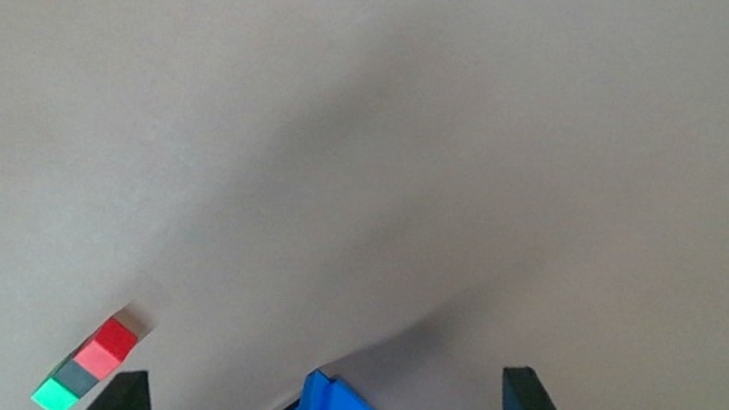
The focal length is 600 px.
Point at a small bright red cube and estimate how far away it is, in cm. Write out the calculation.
Location: (110, 344)
Opposite edges: (93, 335), (120, 362)
Span in the image = sqrt((120 - 93)^2 + (362 - 335)^2) = 38 px
True span: about 3.6 cm
Depth = focal length * true span / span in the image = 600 * 3.6 / 38 = 56.8 cm
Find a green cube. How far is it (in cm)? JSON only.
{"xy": [51, 396], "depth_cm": 58.1}
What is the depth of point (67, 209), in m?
0.55
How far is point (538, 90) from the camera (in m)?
0.47
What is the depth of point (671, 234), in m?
0.51
